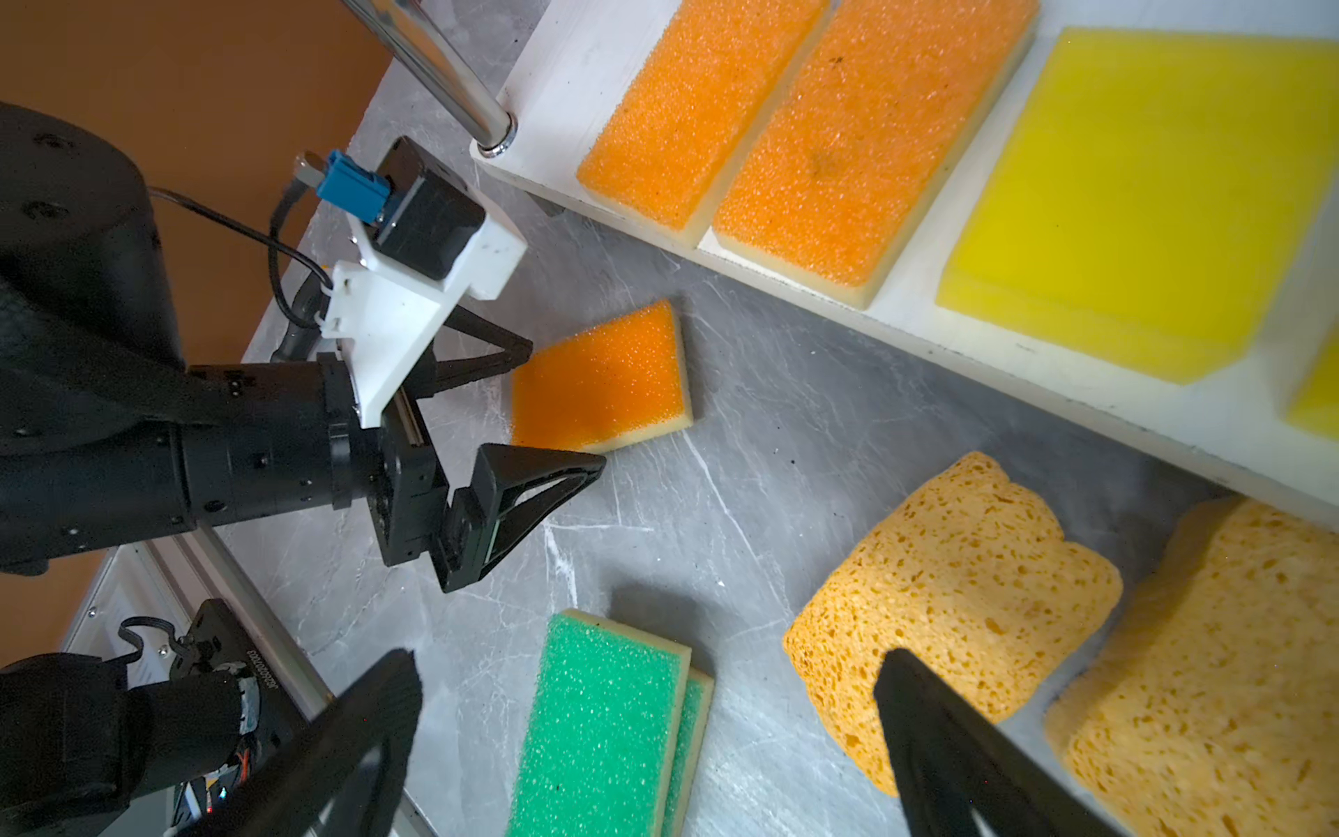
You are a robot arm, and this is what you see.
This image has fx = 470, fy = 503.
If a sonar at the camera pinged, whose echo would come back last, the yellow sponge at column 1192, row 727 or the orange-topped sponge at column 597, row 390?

the orange-topped sponge

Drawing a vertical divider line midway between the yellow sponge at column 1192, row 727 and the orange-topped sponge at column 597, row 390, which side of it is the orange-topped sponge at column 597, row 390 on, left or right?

left

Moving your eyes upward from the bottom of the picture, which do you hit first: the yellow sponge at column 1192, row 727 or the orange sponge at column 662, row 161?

the yellow sponge

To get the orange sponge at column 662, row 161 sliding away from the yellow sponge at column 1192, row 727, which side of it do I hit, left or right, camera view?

right

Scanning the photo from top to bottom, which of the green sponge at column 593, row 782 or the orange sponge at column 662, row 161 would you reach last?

the green sponge

